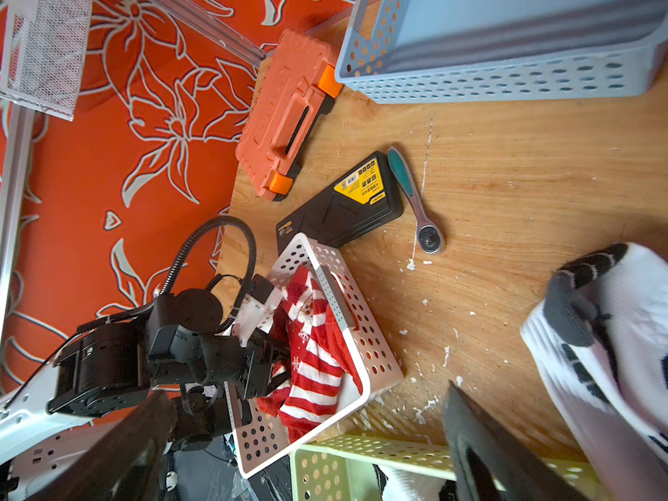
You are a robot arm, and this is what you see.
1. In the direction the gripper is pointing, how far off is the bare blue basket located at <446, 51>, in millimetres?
347 millimetres
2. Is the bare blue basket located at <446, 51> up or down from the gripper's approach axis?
Up
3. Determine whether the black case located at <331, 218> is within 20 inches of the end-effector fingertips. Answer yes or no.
Yes
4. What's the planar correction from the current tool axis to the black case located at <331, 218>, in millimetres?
33 millimetres to the right, then 71 millimetres down
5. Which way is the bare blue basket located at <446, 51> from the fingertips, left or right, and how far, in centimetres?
16.7 centimetres to the right
